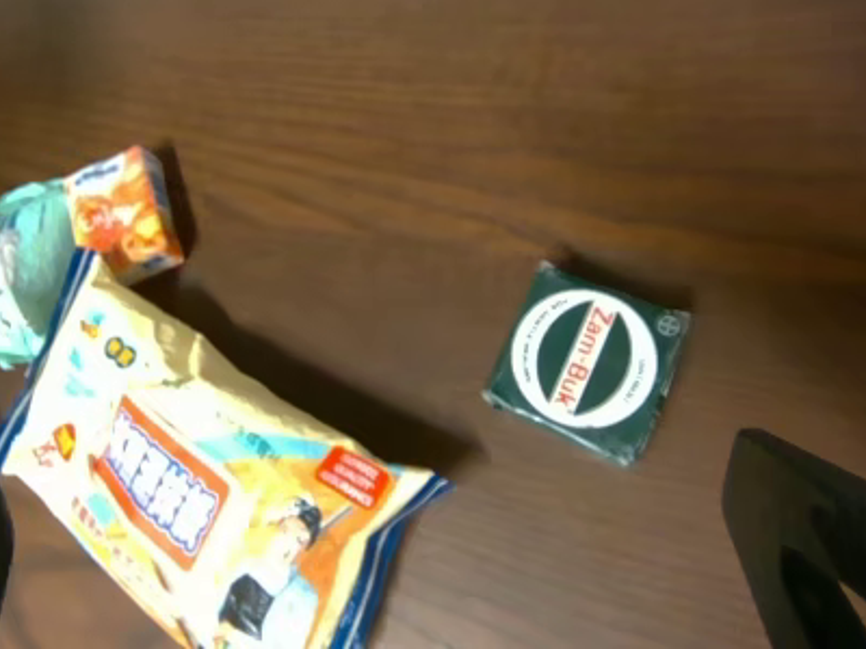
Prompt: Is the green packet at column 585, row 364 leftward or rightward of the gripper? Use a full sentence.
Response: To reach the green packet at column 585, row 364, the hand has to go right.

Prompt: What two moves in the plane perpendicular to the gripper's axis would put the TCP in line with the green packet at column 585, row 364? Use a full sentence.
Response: In gripper coordinates, pointing the fingers straight at the green packet at column 585, row 364 calls for a shift of 9.4 centimeters to the right and 8.4 centimeters down.

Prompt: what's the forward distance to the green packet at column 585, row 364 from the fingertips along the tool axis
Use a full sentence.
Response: In the gripper's forward direction, the gap from the tips to the green packet at column 585, row 364 measures 16.5 centimeters.

